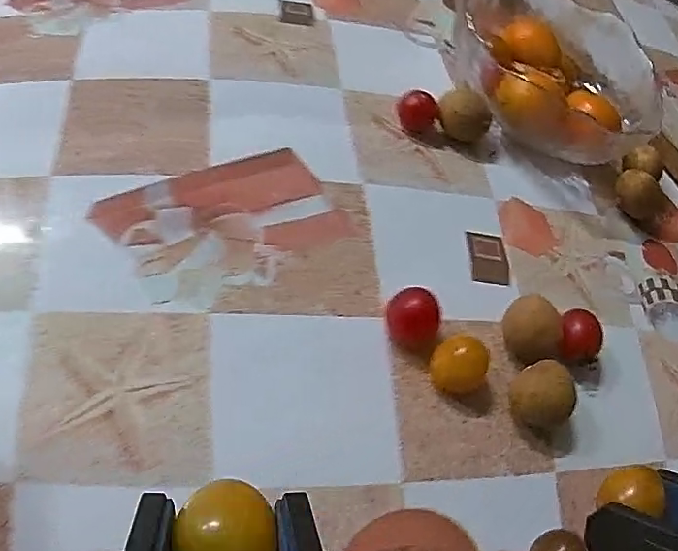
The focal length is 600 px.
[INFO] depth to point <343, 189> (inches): 10.2
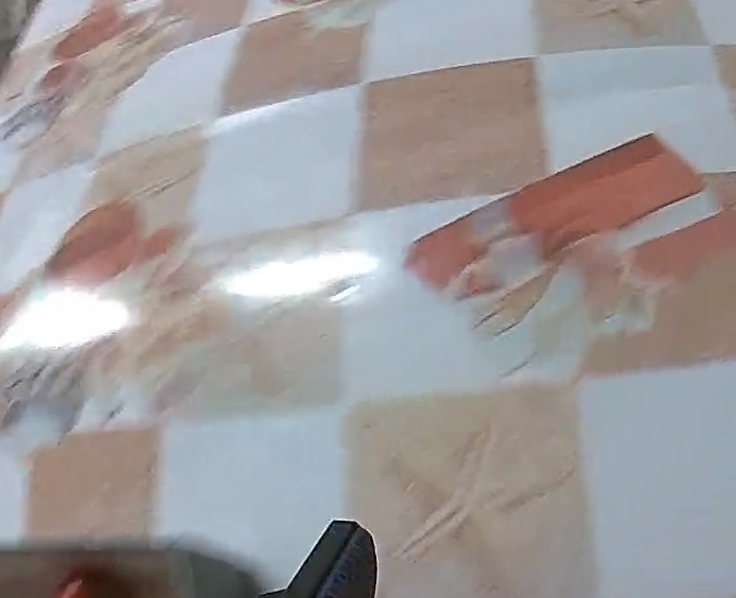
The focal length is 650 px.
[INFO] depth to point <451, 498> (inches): 6.5
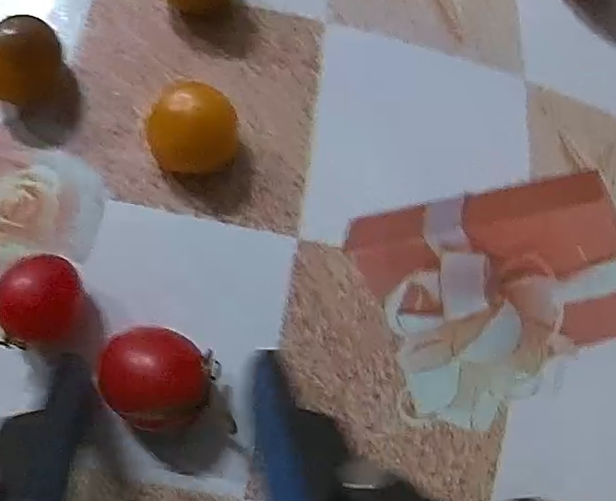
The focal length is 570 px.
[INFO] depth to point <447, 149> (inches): 6.1
